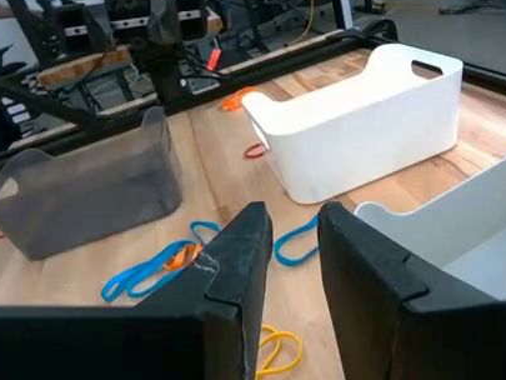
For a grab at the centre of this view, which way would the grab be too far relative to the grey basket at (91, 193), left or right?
Right.

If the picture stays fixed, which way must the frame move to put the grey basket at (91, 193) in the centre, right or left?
Left.

